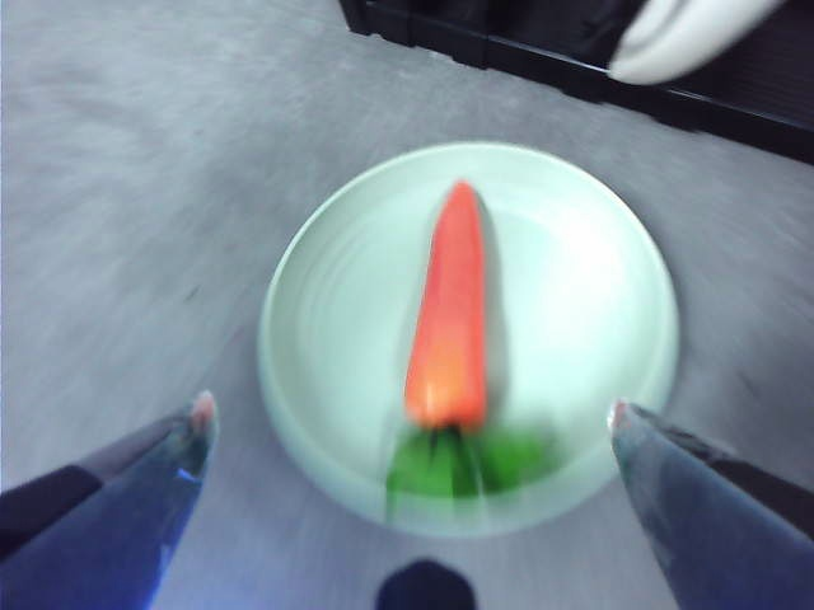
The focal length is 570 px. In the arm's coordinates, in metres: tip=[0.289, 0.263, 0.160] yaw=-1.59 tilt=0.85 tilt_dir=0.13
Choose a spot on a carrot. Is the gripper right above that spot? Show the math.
Carrot: pixel (452, 306)
Spot straight below the gripper: (461, 489)
Offset right in the image ≈ -0.002 m
Offset up in the image ≈ 0.082 m
Image right, in the arm's axes = (cos(yaw), sin(yaw)) = (cos(-1.59), sin(-1.59)) = (-0.019, -1.000)
Image up, in the arm's axes = (-sin(yaw), cos(yaw)) = (1.000, -0.019)
Move = offset right · image right + offset up · image up = -0.002 · (-0.019, -1.000) + 0.082 · (1.000, -0.019) = (0.082, 0.000) m
Target = tip + move = (0.289, 0.263) + (0.082, 0.000) = (0.371, 0.263) m
Distance to move = √(0.082² + 0.000²) = 0.082 m
Lined up (within 0.02 m)? 0.082 ≥ 0.02, so no
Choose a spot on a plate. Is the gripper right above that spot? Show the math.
Plate: pixel (572, 292)
Spot straight below the gripper: (461, 489)
Offset right in the image ≈ 0.057 m
Offset up in the image ≈ 0.099 m
Image right, in the arm's axes = (cos(yaw), sin(yaw)) = (cos(-1.59), sin(-1.59)) = (-0.019, -1.000)
Image up, in the arm's axes = (-sin(yaw), cos(yaw)) = (1.000, -0.019)
Move = offset right · image right + offset up · image up = 0.057 · (-0.019, -1.000) + 0.099 · (1.000, -0.019) = (0.098, -0.059) m
Target = tip + move = (0.289, 0.263) + (0.098, -0.059) = (0.387, 0.204) m
Distance to move = √(0.098² + (-0.059)²) = 0.114 m
Lined up (within 0.02 m)? 0.114 ≥ 0.02, so no
